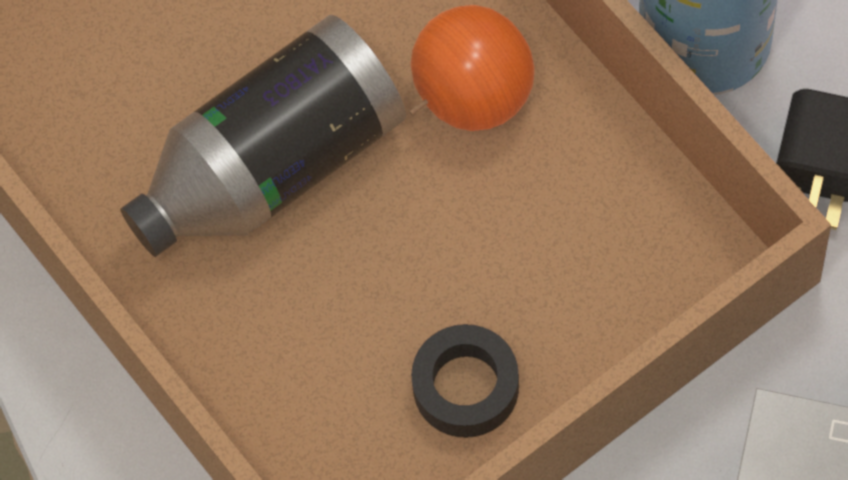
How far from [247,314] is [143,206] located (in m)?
0.078

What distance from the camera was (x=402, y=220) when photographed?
1.655 metres

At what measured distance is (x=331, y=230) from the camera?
1655 mm

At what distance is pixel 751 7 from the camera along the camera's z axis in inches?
62.54

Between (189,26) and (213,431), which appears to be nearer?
(213,431)

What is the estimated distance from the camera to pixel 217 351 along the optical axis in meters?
1.633

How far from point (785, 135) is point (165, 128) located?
317 millimetres

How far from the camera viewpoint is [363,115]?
5.322 feet

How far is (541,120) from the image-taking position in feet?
5.489

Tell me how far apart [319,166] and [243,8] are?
0.124 metres

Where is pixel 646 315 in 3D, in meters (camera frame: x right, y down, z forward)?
(0.111, 0.038, 1.630)

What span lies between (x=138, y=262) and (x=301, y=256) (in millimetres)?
83

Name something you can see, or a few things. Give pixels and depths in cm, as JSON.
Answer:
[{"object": "plug", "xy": [817, 148], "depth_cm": 162.8}]

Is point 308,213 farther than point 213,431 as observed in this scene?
Yes

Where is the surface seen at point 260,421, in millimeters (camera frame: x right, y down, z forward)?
(-81, 90, 1618)

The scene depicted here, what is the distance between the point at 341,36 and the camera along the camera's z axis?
1624 mm

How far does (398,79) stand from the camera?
168.5cm
